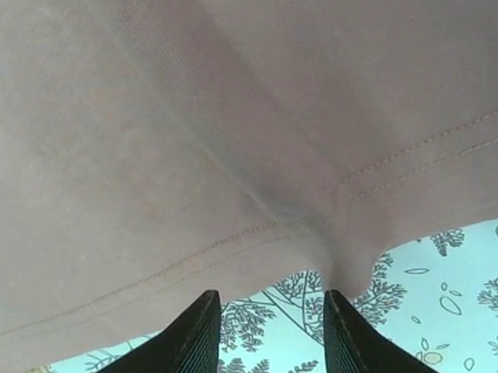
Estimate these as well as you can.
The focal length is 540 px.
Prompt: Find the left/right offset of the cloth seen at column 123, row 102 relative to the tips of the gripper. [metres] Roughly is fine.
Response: 0.04 m left

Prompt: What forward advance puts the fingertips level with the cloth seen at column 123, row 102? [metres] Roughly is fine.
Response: ~0.04 m

